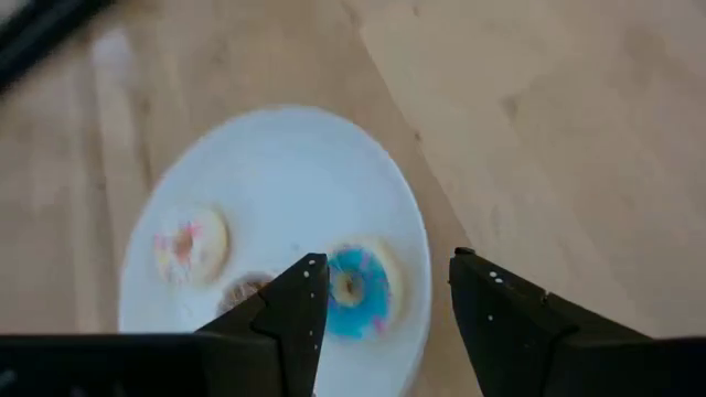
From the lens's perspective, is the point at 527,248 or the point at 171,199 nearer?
the point at 527,248

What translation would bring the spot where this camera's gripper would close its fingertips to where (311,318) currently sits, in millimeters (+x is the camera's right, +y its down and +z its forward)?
(-20, 8, -29)

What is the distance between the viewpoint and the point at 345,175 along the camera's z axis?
19.5 cm

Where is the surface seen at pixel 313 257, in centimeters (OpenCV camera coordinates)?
(-1.1, 1.6, 9.8)

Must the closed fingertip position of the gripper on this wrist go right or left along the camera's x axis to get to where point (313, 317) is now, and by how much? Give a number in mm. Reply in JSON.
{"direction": "left", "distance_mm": 20}

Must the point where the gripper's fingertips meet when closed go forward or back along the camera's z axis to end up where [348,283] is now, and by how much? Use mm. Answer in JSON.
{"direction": "forward", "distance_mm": 62}

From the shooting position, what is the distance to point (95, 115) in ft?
1.080

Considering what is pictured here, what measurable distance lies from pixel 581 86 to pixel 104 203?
0.343 m

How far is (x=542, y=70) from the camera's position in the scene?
0.181 m

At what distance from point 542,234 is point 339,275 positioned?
0.096 metres

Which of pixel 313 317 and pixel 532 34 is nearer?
pixel 313 317

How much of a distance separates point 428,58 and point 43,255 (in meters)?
0.351

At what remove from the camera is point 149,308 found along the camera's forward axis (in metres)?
0.235

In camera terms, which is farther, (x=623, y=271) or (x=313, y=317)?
(x=623, y=271)

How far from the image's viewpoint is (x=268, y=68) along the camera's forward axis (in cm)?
25.7

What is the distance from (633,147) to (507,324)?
0.134m

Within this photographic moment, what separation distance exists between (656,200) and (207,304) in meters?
0.238

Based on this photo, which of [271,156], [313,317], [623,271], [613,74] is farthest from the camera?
[271,156]

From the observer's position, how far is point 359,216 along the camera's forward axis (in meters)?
0.188

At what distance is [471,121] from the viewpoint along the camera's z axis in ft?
0.617

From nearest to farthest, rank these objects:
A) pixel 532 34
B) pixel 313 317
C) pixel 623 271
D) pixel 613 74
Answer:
1. pixel 313 317
2. pixel 623 271
3. pixel 613 74
4. pixel 532 34

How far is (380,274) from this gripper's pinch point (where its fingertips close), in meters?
0.059

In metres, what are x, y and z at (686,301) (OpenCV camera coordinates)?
(0.128, 0.039, 0.137)

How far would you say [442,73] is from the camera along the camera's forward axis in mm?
202

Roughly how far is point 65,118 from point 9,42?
0.447ft

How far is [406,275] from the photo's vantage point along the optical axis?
166 millimetres

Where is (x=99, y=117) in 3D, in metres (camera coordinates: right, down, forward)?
(-0.235, -0.076, 0.325)
